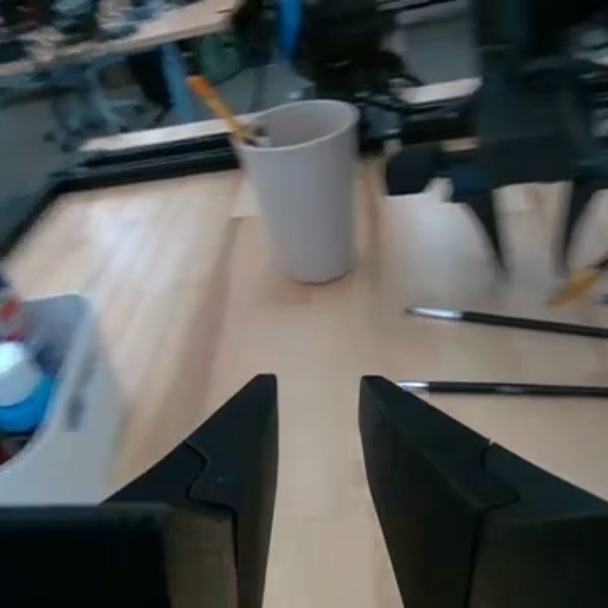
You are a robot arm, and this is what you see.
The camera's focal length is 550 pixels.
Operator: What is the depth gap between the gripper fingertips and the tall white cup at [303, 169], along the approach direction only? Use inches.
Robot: around 10.5 in
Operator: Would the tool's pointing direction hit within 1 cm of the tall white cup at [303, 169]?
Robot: no
